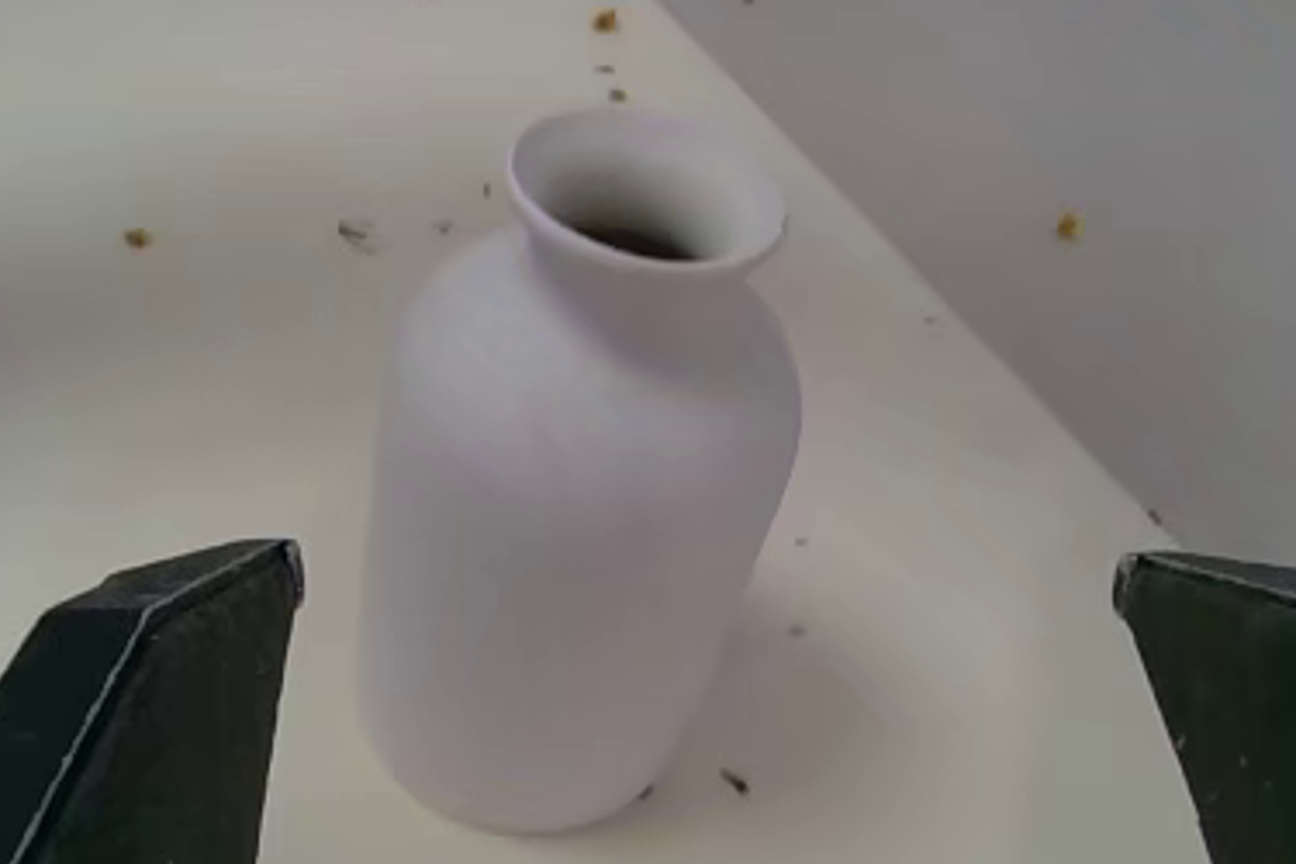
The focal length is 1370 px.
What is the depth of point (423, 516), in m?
0.242
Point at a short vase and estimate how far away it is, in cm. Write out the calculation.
Location: (575, 523)
Endpoints: (381, 422), (773, 520)
Apparent span = √((773 - 381)² + (520 - 422)²) = 404 px
Actual span ≈ 7.1 cm
Depth = focal length · actual span / apparent span = 1370 · 7.1 / 404 = 24.1 cm
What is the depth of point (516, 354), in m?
0.223
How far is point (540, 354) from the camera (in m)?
0.222
